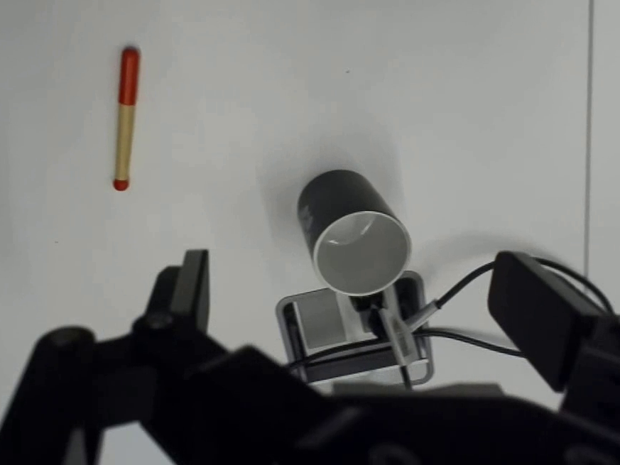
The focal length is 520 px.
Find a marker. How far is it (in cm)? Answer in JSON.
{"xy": [129, 54], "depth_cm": 44.0}
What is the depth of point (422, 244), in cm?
54.6
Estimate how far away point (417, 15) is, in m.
0.450
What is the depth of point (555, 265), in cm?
55.8
